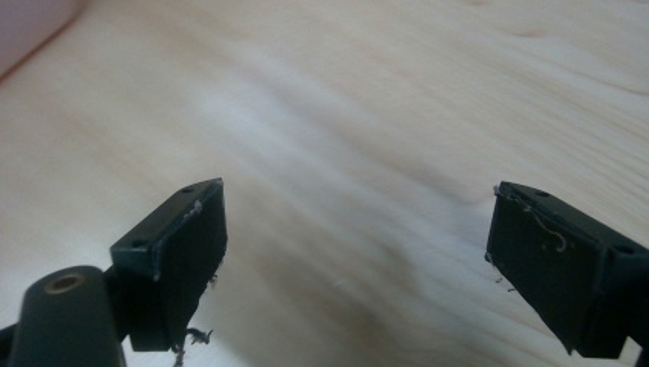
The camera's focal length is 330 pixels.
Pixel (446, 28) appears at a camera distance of 16.9 centimeters.
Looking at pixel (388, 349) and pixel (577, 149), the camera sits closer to pixel (388, 349).
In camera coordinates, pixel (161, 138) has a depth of 13.4 centimeters.
